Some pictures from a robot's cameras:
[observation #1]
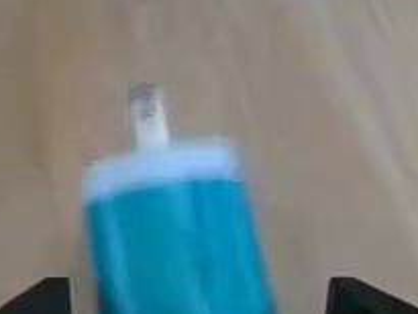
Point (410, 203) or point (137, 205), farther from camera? point (410, 203)
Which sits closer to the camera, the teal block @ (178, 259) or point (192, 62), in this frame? the teal block @ (178, 259)
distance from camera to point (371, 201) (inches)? 5.8 inches
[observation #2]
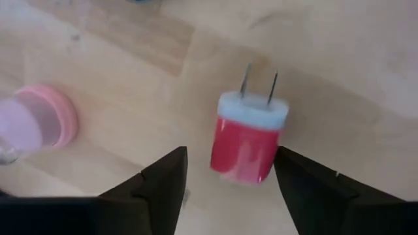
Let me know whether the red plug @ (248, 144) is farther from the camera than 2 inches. yes
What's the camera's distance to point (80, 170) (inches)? 6.5 inches
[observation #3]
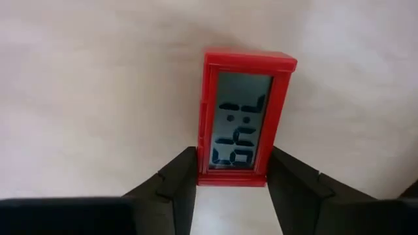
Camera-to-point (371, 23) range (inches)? 4.0 inches
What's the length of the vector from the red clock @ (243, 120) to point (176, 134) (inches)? 1.9 inches
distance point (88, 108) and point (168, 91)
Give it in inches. 1.8 inches
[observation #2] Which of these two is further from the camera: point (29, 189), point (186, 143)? point (29, 189)
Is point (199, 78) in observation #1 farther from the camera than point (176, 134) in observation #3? yes
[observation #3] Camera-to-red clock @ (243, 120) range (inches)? 3.6 inches
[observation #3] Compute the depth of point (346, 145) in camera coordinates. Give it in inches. 5.1 inches
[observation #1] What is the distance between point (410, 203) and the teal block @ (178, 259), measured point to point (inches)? 2.6 inches
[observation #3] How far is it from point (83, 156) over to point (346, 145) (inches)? 6.5 inches
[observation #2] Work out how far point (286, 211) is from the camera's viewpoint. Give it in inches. 5.4 inches
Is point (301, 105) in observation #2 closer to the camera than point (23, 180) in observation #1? yes
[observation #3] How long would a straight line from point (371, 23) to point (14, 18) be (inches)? 6.7 inches
